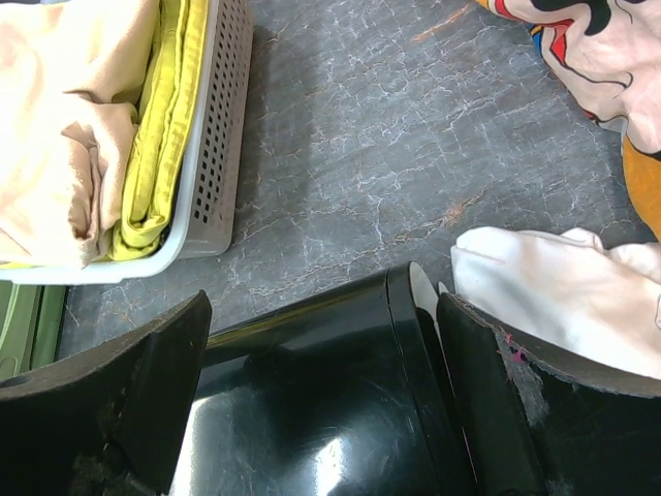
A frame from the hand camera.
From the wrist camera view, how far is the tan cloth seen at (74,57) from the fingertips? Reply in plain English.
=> The tan cloth seen at (74,57) lies roughly 0.373 metres from the fingertips.
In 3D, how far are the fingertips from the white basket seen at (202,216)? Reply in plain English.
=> The straight-line distance between the gripper tips and the white basket seen at (202,216) is 0.203 metres.
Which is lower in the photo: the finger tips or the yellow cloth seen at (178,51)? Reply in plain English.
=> The finger tips are lower in the photo.
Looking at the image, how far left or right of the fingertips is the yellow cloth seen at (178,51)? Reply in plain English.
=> The side offset from the fingertips to the yellow cloth seen at (178,51) works out to 0.110 metres to the left.
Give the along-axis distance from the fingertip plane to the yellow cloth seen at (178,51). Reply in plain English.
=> In the pointing direction, the distance still to close between the jaws and the yellow cloth seen at (178,51) is 0.230 metres.
